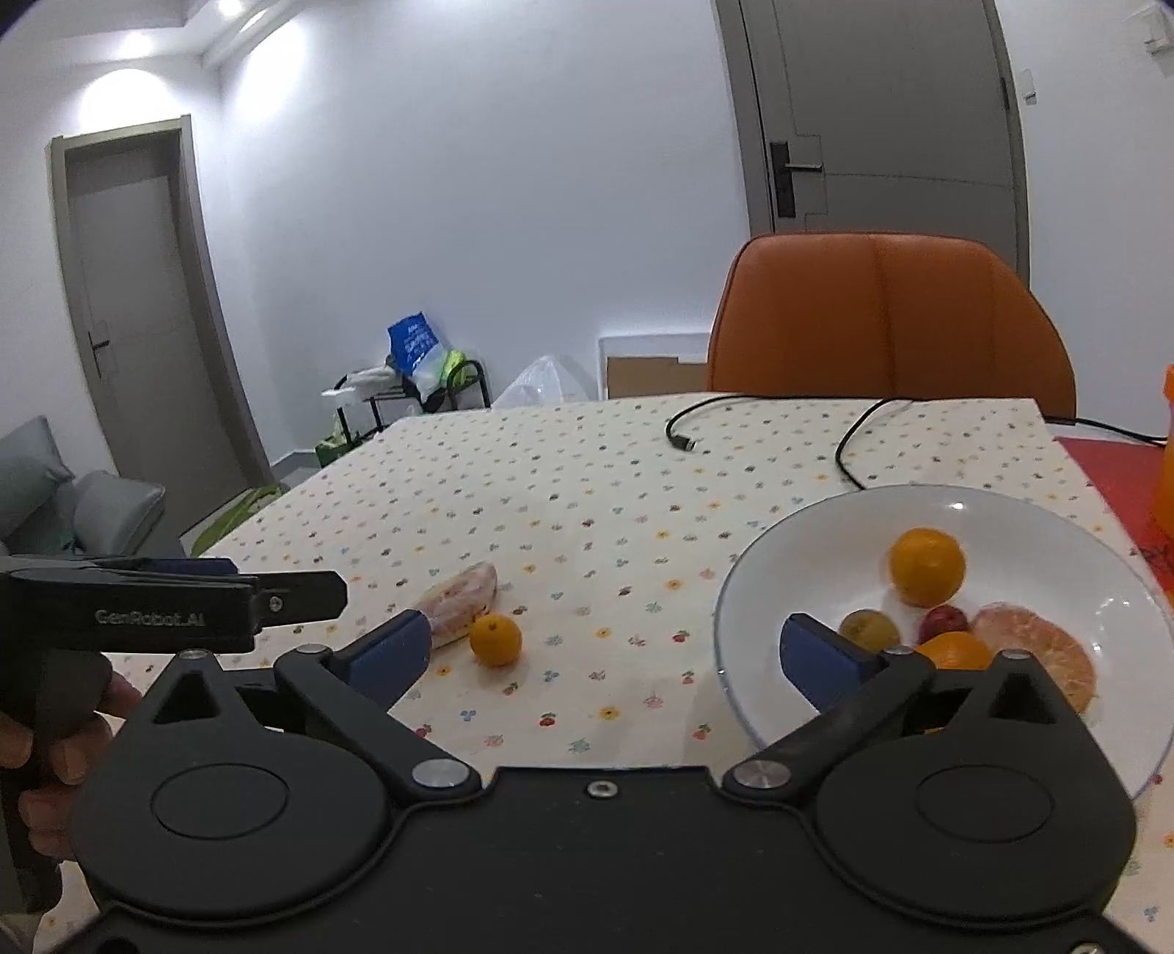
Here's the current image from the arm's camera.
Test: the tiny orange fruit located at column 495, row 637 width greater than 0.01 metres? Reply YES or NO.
YES.
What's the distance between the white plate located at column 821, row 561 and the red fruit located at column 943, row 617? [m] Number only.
0.068
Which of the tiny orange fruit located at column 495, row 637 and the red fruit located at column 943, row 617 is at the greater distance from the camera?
tiny orange fruit
